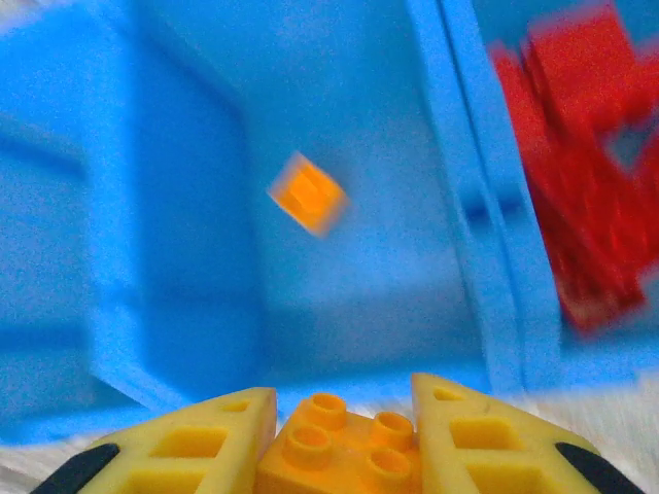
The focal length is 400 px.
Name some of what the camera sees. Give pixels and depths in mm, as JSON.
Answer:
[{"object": "bright blue three-compartment plastic bin", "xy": [484, 258], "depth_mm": 119}]

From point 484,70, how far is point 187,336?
0.16 meters

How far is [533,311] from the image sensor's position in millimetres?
112

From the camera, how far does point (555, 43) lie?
0.642 feet

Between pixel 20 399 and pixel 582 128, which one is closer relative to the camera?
pixel 582 128

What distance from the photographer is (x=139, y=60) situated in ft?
0.65

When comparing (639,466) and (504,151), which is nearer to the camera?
(504,151)

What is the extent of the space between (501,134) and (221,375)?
0.17 m

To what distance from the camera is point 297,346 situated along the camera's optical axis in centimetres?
25.0

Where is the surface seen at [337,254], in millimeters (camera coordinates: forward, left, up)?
(251, -4, -5)

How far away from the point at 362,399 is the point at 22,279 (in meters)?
0.24

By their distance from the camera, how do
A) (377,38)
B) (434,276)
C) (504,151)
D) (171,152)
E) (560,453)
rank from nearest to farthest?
(560,453), (504,151), (171,152), (434,276), (377,38)

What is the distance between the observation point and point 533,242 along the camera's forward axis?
4.50 inches

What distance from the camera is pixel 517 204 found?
0.12 meters

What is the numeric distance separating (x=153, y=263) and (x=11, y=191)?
171mm

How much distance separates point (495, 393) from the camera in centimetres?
15.8

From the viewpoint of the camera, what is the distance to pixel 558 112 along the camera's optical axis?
191 mm

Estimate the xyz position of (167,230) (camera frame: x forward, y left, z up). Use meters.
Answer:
(0.189, 0.077, 0.008)
